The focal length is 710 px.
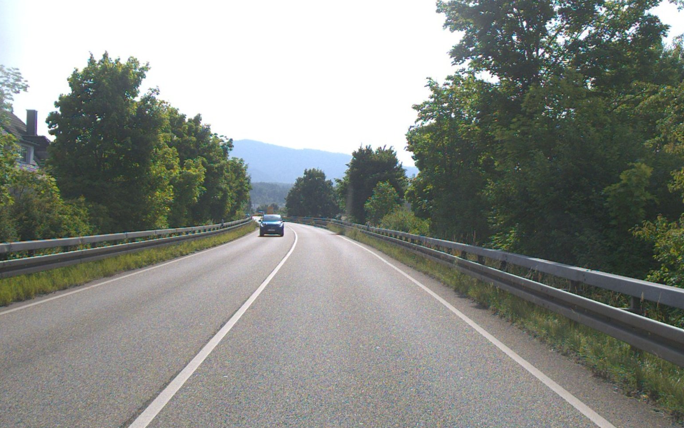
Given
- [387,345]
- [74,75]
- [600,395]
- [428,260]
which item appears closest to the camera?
[600,395]

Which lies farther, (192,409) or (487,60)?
(487,60)

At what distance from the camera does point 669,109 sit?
756 centimetres

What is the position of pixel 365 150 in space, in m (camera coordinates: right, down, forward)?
(2.20, -5.76, 68.05)

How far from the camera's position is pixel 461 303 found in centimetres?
1371

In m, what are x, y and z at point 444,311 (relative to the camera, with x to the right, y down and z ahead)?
(1.80, 1.63, 12.48)

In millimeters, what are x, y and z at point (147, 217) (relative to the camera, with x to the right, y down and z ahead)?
(-8468, 155, 31286)

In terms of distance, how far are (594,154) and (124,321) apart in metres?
9.03

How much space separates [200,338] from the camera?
9761 millimetres

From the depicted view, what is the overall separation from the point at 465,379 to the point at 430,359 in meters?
1.26

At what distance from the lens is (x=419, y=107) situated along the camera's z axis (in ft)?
95.4

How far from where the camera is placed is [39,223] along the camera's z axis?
61.8ft

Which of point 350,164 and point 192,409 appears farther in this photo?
point 350,164

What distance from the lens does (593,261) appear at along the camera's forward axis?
496 inches

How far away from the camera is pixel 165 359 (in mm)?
8278

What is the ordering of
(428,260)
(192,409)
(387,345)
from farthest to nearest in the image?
(428,260) → (387,345) → (192,409)

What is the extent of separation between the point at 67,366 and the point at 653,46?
1788 centimetres

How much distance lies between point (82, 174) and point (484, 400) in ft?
77.2

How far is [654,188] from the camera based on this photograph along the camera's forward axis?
36.1ft

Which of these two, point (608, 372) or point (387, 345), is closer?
point (608, 372)

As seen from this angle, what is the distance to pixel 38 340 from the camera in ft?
31.7

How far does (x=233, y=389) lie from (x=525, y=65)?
1537 centimetres

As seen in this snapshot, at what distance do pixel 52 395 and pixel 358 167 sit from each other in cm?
6162
